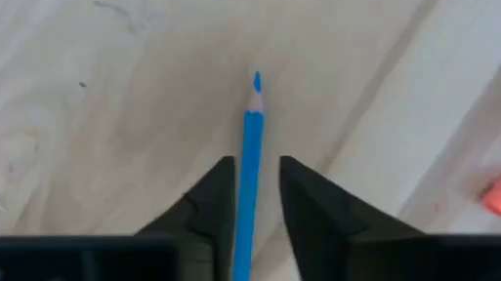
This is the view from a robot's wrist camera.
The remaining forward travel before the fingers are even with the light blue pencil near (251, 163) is 1.5 centimeters.
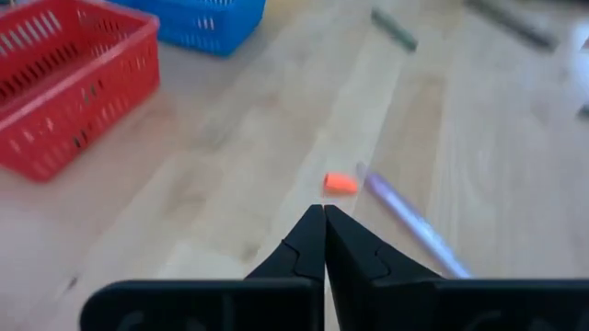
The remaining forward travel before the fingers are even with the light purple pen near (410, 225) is 7.7 centimeters.
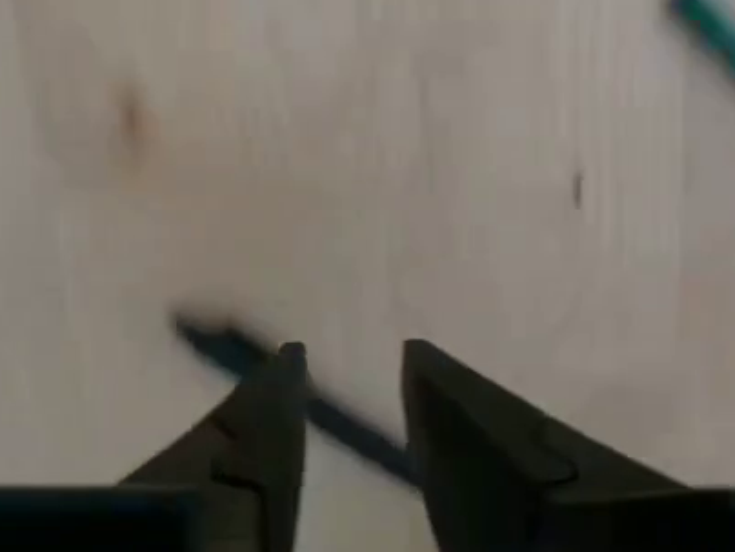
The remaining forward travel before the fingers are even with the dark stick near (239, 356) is 5.5 centimeters.
